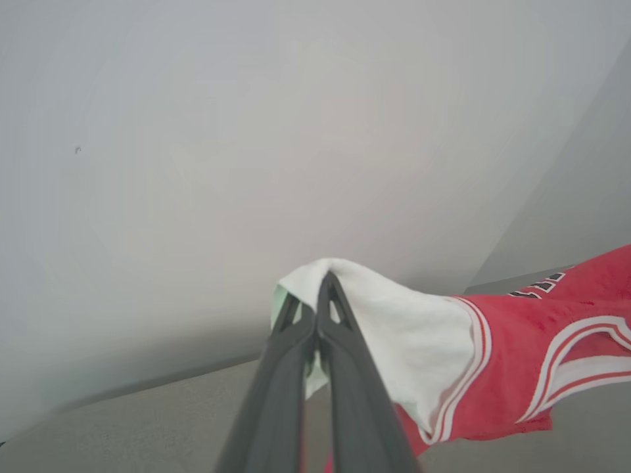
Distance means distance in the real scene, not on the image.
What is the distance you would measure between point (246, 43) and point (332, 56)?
94 millimetres

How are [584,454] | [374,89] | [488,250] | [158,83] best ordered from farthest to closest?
[488,250], [584,454], [374,89], [158,83]

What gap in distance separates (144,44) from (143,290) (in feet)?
1.149

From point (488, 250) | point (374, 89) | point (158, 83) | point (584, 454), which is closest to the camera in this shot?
point (158, 83)

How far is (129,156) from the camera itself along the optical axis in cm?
34.9

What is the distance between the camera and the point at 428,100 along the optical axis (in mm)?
424

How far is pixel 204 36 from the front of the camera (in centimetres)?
29.3

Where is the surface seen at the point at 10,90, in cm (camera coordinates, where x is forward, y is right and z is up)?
(27.3, -27.2, 13.0)

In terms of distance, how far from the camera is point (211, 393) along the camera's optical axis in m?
0.464

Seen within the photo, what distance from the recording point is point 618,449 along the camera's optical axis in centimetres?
50.2

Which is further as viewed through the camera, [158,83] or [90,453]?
[90,453]

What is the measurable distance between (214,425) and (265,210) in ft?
0.982

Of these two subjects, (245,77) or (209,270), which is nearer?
(245,77)

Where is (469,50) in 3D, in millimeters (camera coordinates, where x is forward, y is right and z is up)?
(397, 197, 238)

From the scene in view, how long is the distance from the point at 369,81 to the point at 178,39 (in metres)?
0.210

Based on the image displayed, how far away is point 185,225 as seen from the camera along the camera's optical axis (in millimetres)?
440

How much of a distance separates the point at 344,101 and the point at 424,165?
0.191 m

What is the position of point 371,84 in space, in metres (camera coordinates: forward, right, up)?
(0.381, 0.067, 0.184)

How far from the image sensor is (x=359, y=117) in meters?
0.406

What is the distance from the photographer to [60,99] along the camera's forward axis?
0.290m

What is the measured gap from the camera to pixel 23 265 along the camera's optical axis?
39.5 cm

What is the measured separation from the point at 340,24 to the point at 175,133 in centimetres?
20.9

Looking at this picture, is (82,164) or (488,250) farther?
(488,250)
